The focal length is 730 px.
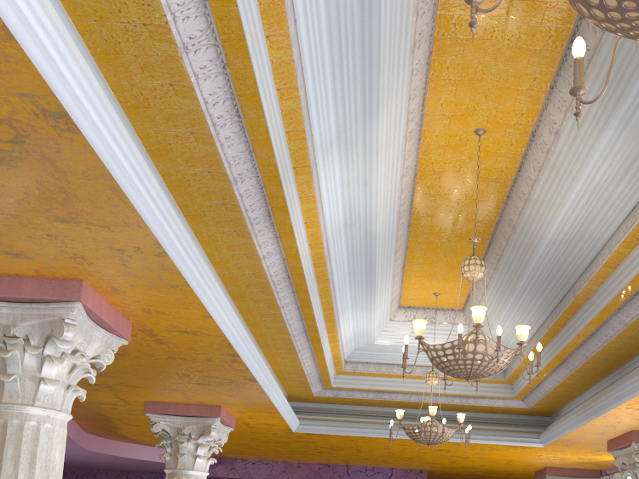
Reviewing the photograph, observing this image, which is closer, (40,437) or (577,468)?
(40,437)

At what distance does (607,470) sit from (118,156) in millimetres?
12220

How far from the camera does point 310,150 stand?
17.3ft

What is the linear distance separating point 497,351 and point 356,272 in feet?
10.2

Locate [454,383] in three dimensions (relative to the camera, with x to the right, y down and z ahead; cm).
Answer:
(206, 214, 1096)

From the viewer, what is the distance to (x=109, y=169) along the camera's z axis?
3.74 m

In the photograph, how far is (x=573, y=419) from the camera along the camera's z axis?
9221 millimetres

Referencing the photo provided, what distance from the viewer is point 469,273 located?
5817 mm

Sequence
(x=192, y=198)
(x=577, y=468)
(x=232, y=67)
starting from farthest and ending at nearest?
(x=577, y=468) > (x=192, y=198) > (x=232, y=67)

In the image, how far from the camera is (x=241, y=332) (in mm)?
6561

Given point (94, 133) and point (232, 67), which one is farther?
point (232, 67)

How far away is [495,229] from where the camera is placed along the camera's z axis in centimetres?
793

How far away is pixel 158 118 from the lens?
4377mm

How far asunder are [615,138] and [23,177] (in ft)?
12.6

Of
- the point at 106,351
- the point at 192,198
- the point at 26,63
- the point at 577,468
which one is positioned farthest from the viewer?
the point at 577,468

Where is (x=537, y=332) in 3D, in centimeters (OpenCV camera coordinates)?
(265, 109, 884)

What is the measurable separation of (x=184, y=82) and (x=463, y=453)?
1013cm

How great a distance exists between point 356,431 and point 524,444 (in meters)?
2.68

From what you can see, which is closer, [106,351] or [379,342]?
[106,351]

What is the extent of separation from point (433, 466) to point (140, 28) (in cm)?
1285

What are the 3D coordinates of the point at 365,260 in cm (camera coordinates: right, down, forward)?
(48, 22, 778)

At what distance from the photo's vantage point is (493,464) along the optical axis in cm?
1365

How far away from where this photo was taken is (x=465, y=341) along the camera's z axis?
17.5ft
